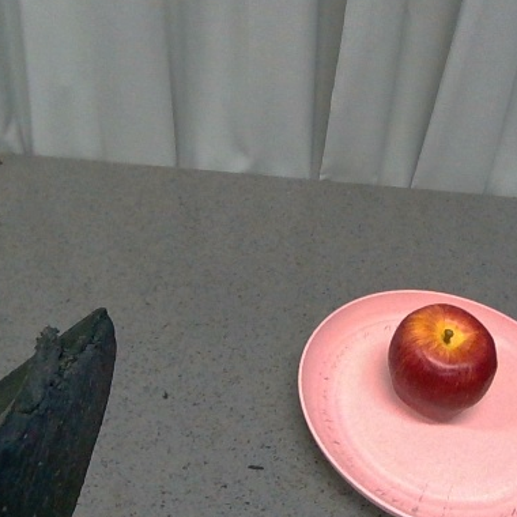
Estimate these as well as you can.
Q: Relative to the hand, does the salmon-pink plate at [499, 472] fall on the left or right?
A. left
B. right
A: B. right
Q: Is the apple beyond where the jaws end up after a 3 in advance along their pointing direction?
A. Yes
B. No
A: A. Yes
Q: I need to line up with the apple. How far sideways?
A. left: 4 in
B. right: 4 in
A: B. right: 4 in
